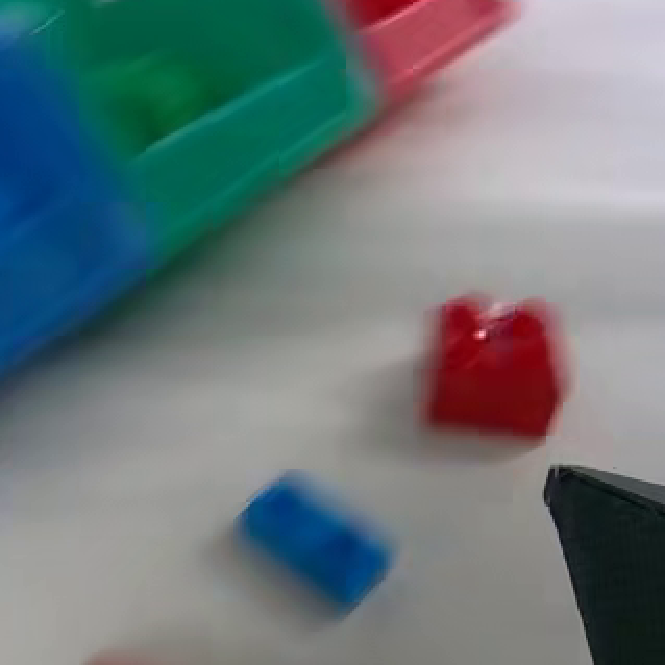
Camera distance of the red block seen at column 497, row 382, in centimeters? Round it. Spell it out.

Twenty-one centimetres

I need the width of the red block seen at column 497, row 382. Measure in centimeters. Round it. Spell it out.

Three centimetres

